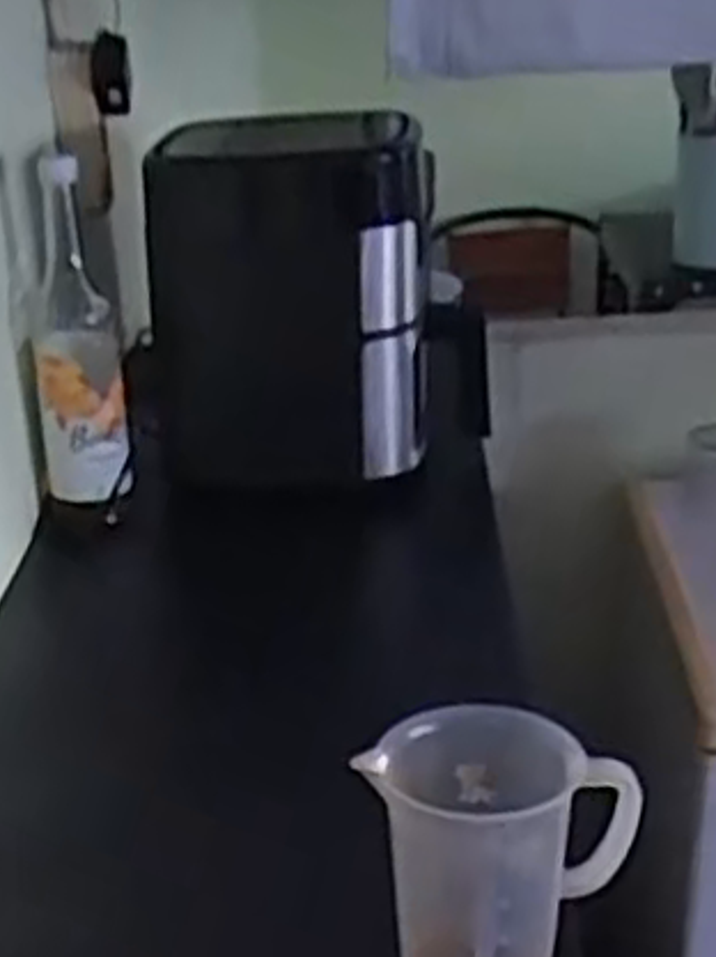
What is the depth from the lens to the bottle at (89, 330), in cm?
116.7
